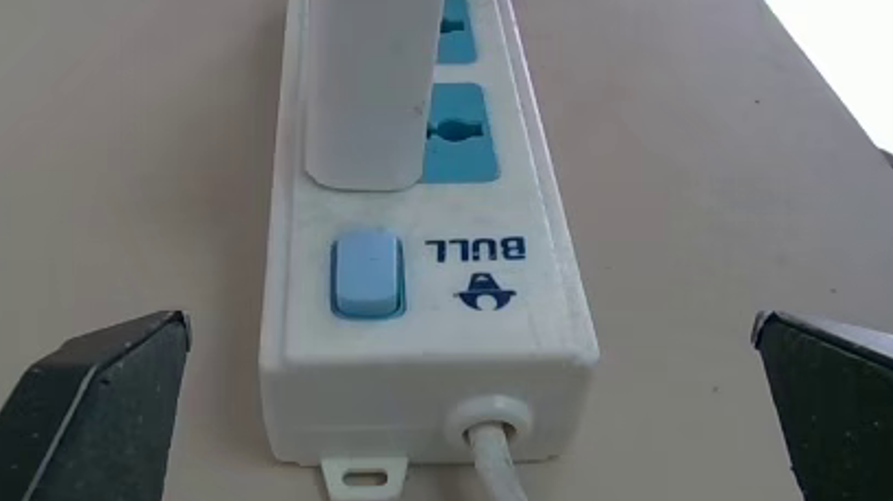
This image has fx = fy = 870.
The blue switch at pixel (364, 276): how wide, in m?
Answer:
0.013 m
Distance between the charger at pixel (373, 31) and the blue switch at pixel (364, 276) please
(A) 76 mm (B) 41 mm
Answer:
B
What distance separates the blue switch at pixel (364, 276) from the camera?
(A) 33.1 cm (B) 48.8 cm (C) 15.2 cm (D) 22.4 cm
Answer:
C
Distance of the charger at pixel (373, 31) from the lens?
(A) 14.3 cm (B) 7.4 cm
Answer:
A
